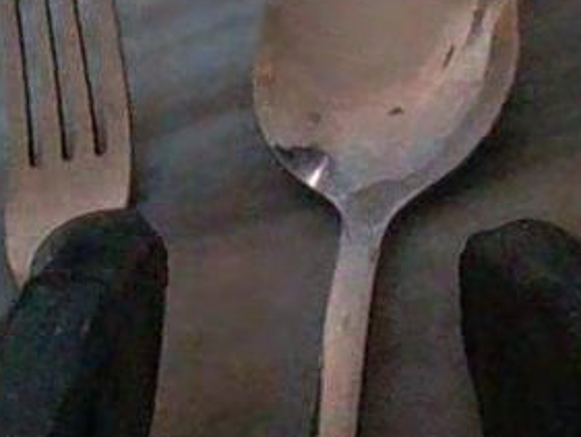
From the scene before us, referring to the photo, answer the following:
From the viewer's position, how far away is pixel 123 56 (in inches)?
5.95

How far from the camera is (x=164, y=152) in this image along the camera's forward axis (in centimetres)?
13.3

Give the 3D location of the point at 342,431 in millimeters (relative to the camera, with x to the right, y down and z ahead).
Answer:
(6, 24, 96)

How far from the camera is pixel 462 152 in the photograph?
0.12 metres

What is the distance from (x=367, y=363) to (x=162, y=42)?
0.08m

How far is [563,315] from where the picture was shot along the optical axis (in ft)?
0.27

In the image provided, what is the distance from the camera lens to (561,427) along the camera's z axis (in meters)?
0.08

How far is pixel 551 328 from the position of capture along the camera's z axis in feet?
0.27

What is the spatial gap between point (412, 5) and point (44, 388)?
0.292 feet

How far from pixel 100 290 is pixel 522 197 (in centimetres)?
5.6

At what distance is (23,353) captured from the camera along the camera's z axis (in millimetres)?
70

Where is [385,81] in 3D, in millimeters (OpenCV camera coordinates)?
(15, -21, 130)

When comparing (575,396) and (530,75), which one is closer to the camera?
(575,396)

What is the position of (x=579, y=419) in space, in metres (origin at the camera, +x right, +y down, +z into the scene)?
(0.025, 0.017, 0.073)

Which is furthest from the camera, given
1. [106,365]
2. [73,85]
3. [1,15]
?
[1,15]

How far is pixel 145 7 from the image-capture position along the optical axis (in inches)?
6.26

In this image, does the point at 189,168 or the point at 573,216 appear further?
the point at 189,168

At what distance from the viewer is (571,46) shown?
4.83 inches

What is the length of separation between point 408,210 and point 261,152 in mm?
25

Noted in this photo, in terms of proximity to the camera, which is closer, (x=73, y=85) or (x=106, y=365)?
(x=106, y=365)

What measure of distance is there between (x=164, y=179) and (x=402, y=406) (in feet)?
0.17

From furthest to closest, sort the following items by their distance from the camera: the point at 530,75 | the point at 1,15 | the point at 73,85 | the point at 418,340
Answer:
the point at 1,15
the point at 73,85
the point at 530,75
the point at 418,340

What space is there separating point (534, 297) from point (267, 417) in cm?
3.5
